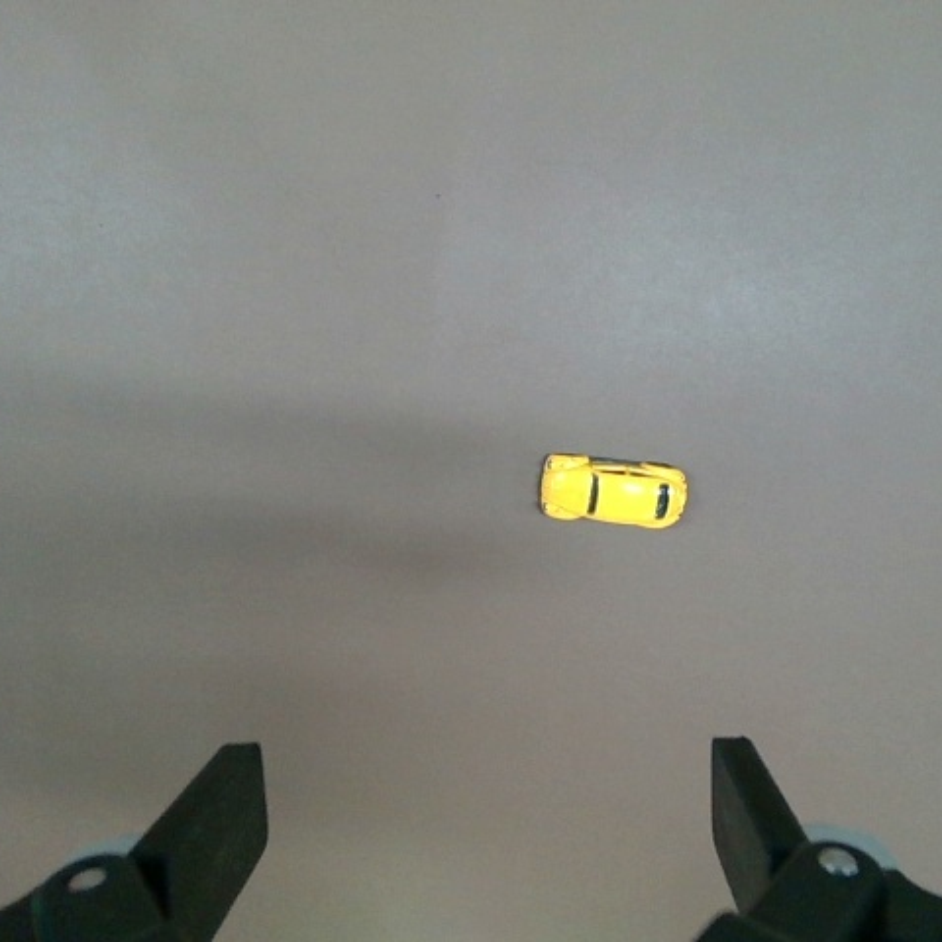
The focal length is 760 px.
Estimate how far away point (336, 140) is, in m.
0.535
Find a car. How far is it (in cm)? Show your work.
Location: (613, 493)
Opposite edges: (541, 485), (687, 499)
Span in pixels = √((687 - 541)² + (499 - 485)²) = 147 px
Physical span ≈ 10.4 cm
Depth = focal length × physical span / span in pixels = 760 × 10.4 / 147 = 53.8 cm
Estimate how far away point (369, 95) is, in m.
0.530
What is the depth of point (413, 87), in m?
0.528
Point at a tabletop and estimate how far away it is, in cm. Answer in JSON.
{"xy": [303, 295], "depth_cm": 55.4}
